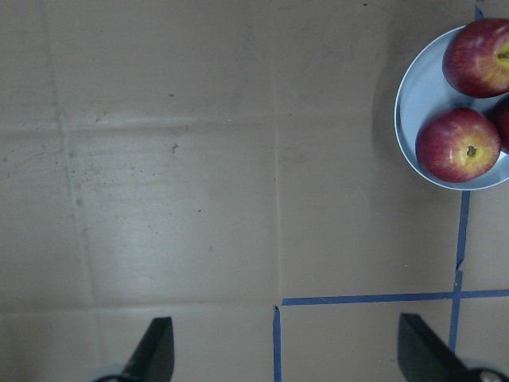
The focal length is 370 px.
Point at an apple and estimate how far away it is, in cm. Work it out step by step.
Pixel: (458, 143)
Opposite edges: (442, 113), (472, 179)
Span in the image = sqrt((472 - 442)**2 + (179 - 113)**2) = 72 px
Actual span ~ 7.5 cm
Distance from the camera = focal length * actual span / span in the image = 370 * 7.5 / 72 = 38.5 cm
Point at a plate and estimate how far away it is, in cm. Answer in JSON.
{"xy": [426, 95], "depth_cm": 42.0}
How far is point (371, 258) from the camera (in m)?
0.468
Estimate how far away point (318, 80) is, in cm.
42.3
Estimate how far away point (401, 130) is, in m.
0.428
